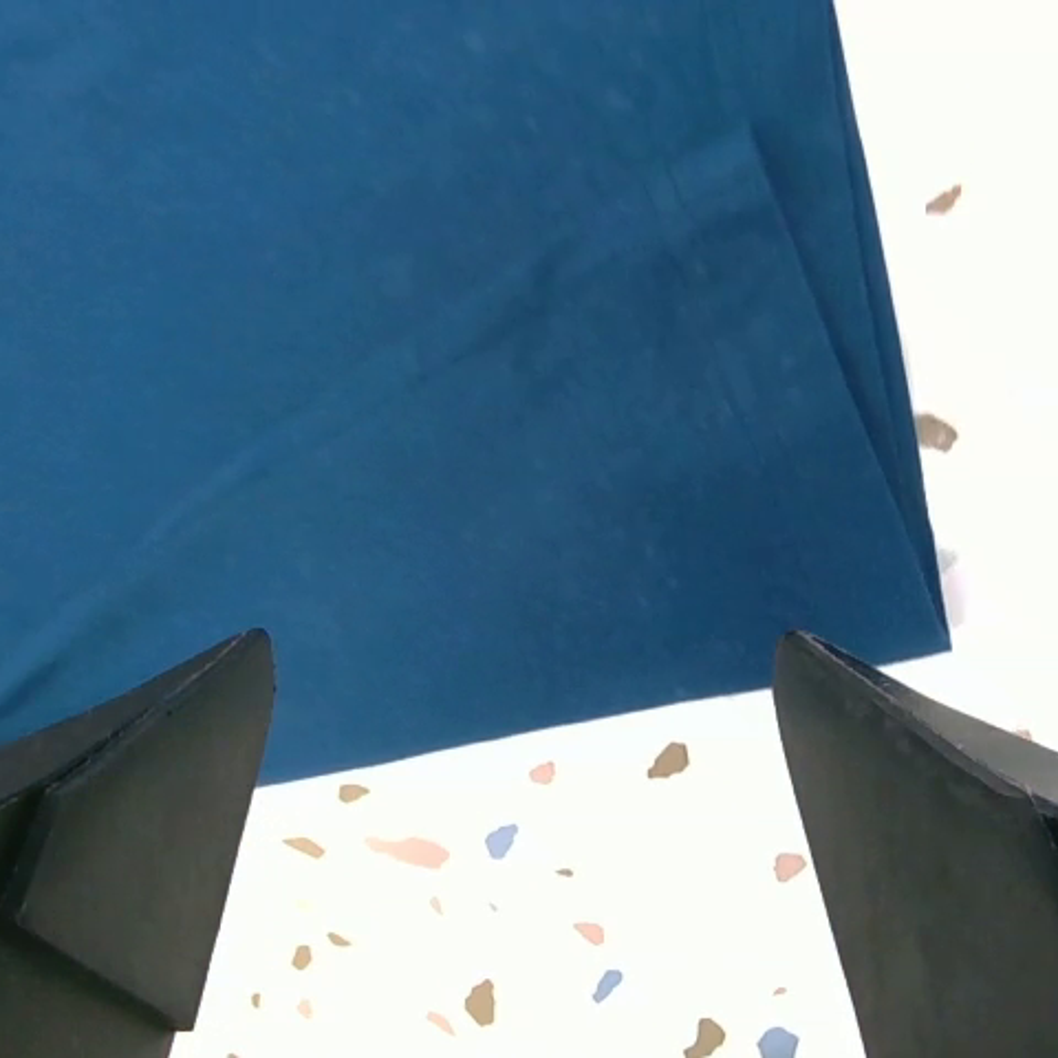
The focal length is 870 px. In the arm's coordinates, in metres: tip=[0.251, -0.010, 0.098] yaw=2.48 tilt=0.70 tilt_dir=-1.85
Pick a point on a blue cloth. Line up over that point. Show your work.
Blue cloth: at (411, 340)
Spot straight below the gripper: (622, 537)
Error right in the picture ≈ -0.058 m
Error up in the picture ≈ 0.050 m
Picture right, in the arm's axes = (cos(yaw), sin(yaw)) = (cos(2.48), sin(2.48)) = (-0.789, 0.614)
Picture up, in the arm's axes = (-sin(yaw), cos(yaw)) = (-0.614, -0.789)
Move = error right × picture right + error up × picture up = -0.058 × (-0.789, 0.614) + 0.050 × (-0.614, -0.789) = (0.015, -0.075) m
Goal = tip + move = (0.251, -0.010) + (0.015, -0.075) = (0.266, -0.085) m
Length of the move = √(0.015² + (-0.075)²) = 0.076 m
Lined up to begin with (within 0.02 m)? 0.076 ≥ 0.02, so no
